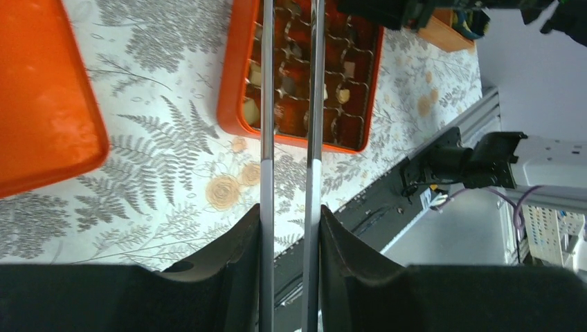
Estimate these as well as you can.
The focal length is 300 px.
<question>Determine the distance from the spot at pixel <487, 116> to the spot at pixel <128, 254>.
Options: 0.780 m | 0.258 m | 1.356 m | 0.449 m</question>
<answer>0.780 m</answer>
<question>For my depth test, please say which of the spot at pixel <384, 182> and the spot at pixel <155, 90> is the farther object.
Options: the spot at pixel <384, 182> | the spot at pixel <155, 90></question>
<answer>the spot at pixel <384, 182></answer>
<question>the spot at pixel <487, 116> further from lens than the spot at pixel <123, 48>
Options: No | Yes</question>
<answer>Yes</answer>
